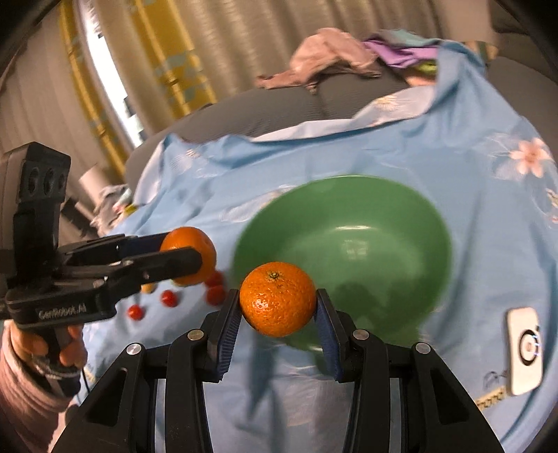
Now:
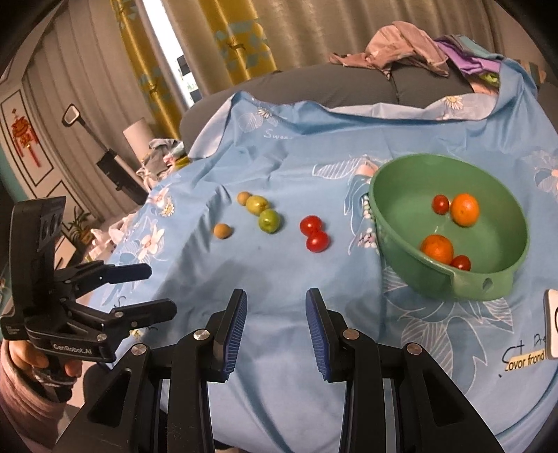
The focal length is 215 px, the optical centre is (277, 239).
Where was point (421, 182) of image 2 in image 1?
[327, 213]
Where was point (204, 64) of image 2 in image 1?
[146, 104]
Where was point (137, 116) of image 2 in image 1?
[92, 161]
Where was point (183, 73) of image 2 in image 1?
[131, 114]
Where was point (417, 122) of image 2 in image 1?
[348, 133]
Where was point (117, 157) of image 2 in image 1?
[78, 204]
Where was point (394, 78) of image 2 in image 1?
[321, 90]
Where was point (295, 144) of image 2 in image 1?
[220, 183]
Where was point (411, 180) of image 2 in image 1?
[312, 213]
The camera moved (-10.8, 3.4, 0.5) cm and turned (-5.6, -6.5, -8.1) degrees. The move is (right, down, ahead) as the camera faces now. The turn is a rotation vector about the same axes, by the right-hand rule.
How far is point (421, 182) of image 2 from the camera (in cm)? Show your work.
In image 1: (327, 213)
Lens distortion: too large to triangulate
Depth by eye ≈ 25.2 cm
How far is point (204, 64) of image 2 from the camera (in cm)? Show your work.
In image 1: (146, 104)
Lens distortion: too large to triangulate
Depth by eye ≈ 76.3 cm
